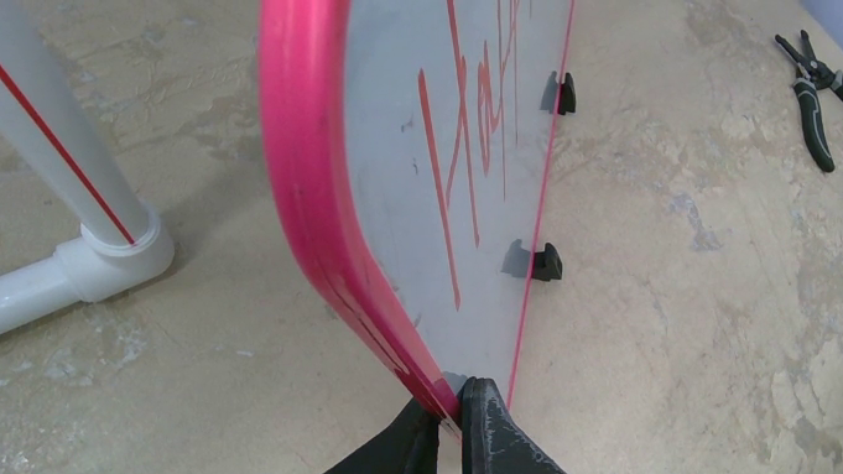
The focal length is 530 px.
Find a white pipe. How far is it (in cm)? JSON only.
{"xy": [8, 71], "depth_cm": 14.8}
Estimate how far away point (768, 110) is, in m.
0.51
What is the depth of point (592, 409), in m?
0.36
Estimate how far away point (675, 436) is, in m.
0.37
